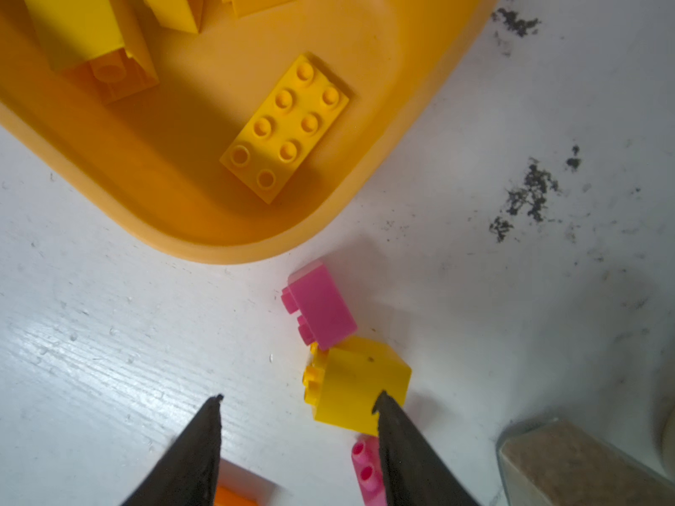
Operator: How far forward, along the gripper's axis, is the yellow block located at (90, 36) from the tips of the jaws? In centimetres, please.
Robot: About 7.7 centimetres
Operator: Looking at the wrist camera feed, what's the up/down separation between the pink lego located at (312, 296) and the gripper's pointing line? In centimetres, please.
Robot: Up by 1.4 centimetres
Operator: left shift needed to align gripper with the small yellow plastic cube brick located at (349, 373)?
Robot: Nope
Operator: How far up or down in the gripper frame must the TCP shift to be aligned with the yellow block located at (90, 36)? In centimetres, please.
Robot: Up by 10.8 centimetres
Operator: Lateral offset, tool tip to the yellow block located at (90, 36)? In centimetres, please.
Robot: Left by 8.3 centimetres
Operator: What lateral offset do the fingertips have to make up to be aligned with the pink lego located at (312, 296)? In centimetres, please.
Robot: Right by 0.6 centimetres
